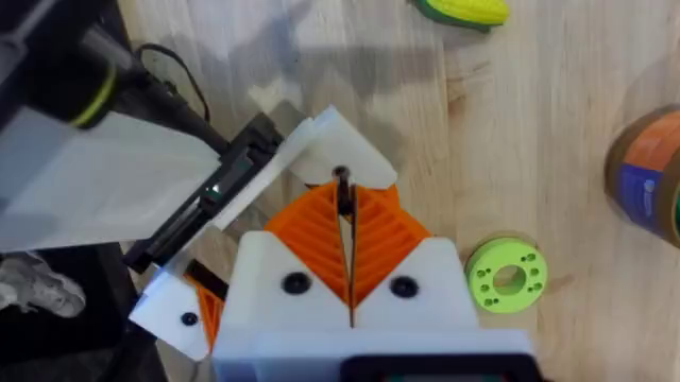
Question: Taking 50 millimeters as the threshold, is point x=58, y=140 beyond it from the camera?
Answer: Yes

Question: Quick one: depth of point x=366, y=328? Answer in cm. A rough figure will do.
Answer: I'd say 11 centimeters.

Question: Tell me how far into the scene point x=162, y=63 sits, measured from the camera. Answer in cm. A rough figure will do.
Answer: Maybe 36 centimeters.

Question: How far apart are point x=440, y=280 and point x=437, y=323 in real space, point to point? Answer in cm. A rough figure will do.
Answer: Around 2 centimeters, point to point.

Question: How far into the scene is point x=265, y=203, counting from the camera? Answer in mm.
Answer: It's roughly 405 millimeters from the lens.

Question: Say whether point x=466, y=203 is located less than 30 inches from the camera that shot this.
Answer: Yes

